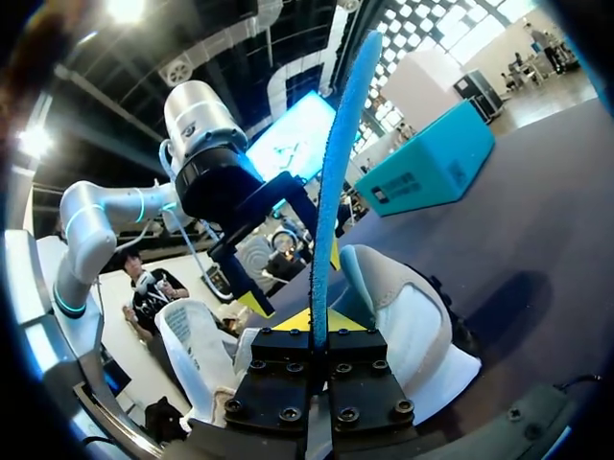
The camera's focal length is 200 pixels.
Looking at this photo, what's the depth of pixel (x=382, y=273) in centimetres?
11

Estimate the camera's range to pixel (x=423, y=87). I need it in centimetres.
376

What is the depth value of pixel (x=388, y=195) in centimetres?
52

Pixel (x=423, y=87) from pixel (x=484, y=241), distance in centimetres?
590

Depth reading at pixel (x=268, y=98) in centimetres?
477

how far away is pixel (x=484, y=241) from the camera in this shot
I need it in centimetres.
18

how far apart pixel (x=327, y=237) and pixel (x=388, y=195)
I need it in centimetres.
49

